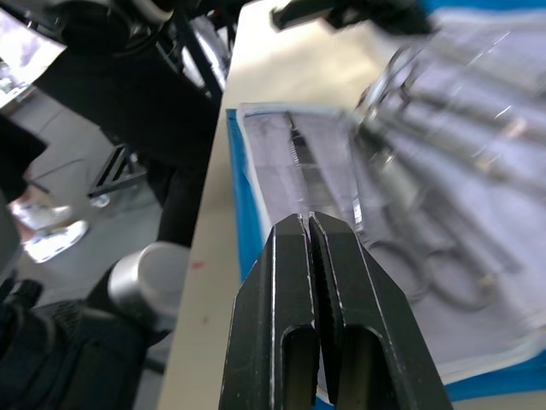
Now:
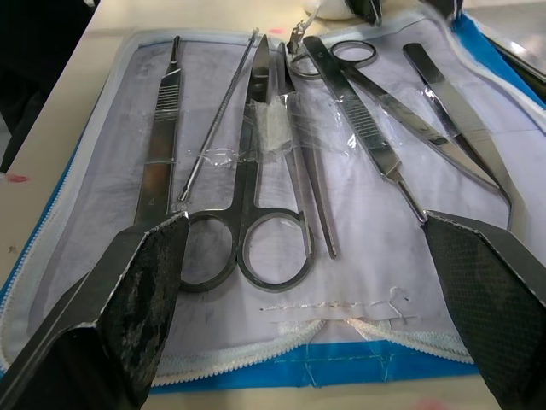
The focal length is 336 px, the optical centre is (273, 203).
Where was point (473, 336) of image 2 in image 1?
on the gripper
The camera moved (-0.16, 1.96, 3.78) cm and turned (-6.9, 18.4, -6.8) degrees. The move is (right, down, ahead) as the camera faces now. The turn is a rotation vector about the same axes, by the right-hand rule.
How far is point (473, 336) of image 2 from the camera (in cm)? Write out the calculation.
In image 1: it moves with the camera, so can't triangulate
Depth by eye ≈ 7.3 cm
